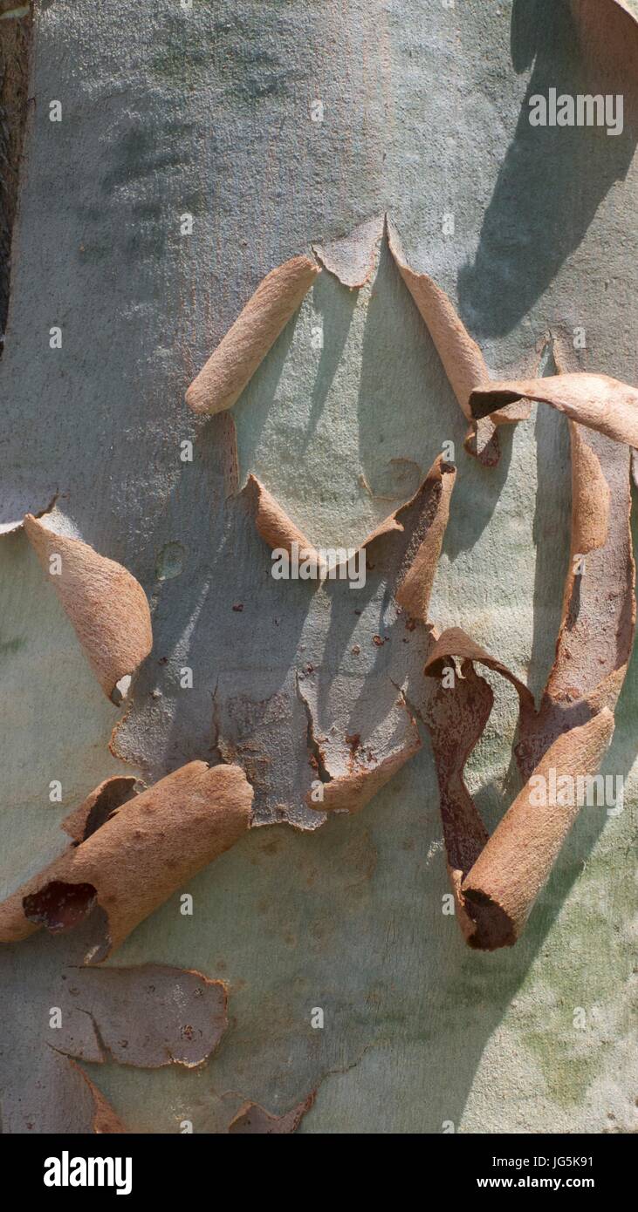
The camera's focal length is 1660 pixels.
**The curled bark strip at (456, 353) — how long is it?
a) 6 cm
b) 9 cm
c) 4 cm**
b)

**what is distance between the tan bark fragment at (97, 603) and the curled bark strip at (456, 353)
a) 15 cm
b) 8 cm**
a)

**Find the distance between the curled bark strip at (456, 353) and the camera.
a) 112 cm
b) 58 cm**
b)

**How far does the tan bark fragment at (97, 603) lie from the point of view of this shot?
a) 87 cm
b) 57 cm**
b)

